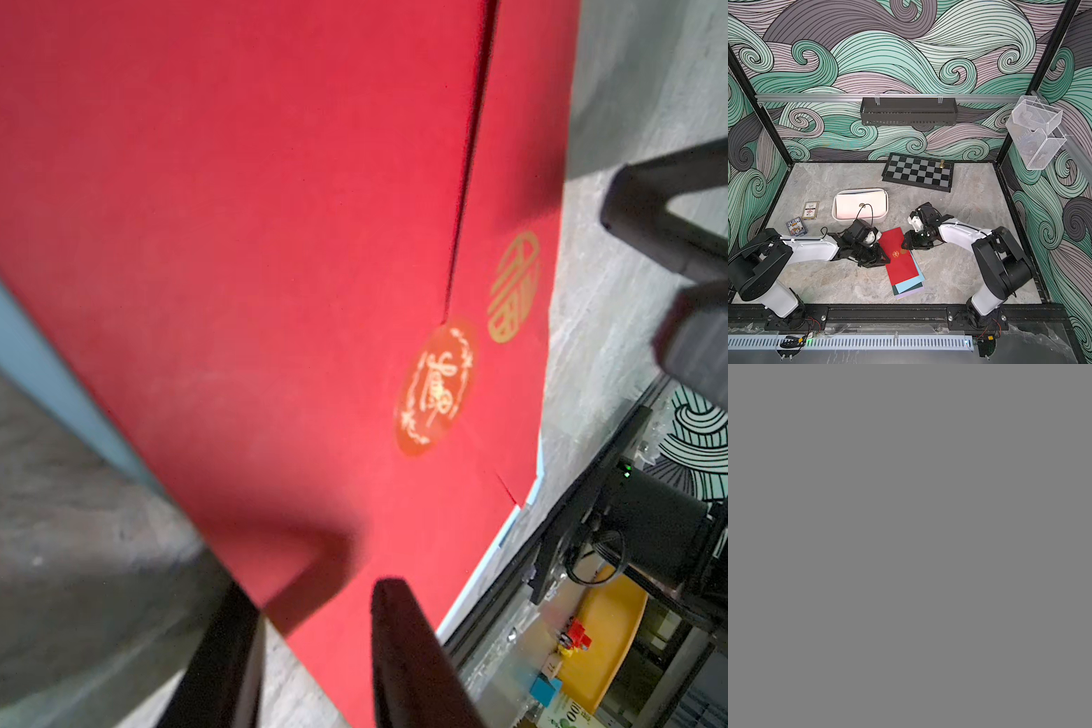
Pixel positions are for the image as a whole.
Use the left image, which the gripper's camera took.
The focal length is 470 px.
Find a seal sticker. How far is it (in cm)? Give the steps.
Position in the image: (435, 388)
Opposite edges: (412, 454), (458, 323)
Span in pixels = sqrt((458 - 412)^2 + (454 - 323)^2) = 139 px
Actual span ≈ 3.4 cm
Distance = focal length * actual span / span in pixels = 470 * 3.4 / 139 = 11.5 cm
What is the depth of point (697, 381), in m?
0.098
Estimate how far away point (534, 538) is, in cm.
29.1
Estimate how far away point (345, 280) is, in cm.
7.8
